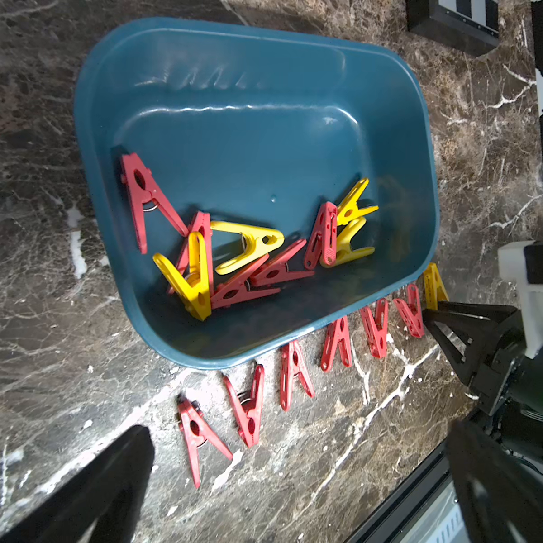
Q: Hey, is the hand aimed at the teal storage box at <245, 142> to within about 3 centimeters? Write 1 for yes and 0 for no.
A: 0
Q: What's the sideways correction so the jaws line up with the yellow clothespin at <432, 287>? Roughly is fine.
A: right by 16 centimeters
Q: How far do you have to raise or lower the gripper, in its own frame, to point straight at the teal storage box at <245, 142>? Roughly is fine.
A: up by 6 centimeters
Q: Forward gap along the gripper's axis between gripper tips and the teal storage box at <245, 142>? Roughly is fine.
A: 18 centimeters
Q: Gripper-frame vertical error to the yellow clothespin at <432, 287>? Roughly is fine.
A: down by 9 centimeters
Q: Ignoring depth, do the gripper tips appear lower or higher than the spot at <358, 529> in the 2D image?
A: higher
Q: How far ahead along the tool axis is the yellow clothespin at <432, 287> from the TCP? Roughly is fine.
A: 24 centimeters
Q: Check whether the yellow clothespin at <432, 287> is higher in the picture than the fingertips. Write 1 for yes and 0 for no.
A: 1
